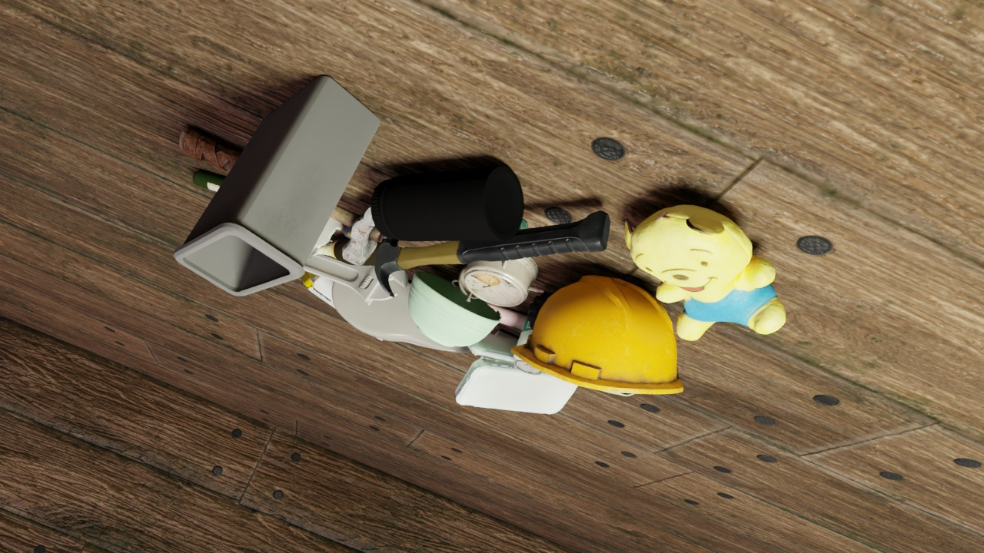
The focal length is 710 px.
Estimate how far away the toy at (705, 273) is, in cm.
80.1
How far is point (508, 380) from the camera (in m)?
1.120
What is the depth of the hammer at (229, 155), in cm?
99.7
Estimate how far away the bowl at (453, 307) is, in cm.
108.0
